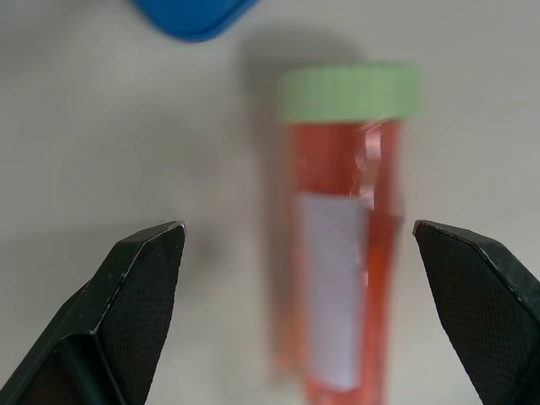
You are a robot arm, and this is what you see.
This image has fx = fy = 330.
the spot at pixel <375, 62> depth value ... 9.1 centimeters.
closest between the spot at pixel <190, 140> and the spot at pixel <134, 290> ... The spot at pixel <134, 290>.
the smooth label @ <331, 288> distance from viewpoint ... 9.3 centimeters.
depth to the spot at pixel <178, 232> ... 9.6 centimeters.
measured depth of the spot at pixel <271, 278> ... 11.2 centimeters.
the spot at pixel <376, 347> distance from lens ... 10.5 centimeters.
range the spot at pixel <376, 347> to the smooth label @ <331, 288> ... 3.0 centimeters.
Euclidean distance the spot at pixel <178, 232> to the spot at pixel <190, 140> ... 2.8 centimeters.
